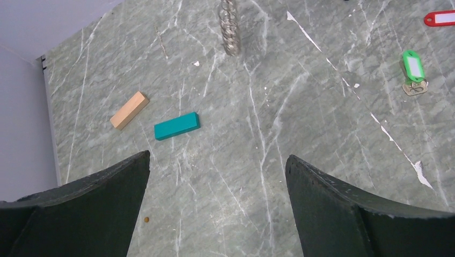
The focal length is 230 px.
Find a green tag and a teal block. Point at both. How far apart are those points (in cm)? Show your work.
Green tag: pixel (411, 59), depth ~ 30.5 cm
Teal block: pixel (184, 124), depth ~ 37.2 cm
Difference in the image plane ~ 32.6 cm
Depth difference = 37.2 - 30.5 = 6.7 cm
Straight-line distance = sqrt(difference in the image plane**2 + depth difference**2) = sqrt(32.6**2 + 6.7**2) = 33.3 cm
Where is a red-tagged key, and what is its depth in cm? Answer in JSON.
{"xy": [438, 19], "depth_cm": 31.5}
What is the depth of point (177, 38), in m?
0.449
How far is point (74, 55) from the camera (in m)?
0.526
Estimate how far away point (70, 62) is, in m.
0.523
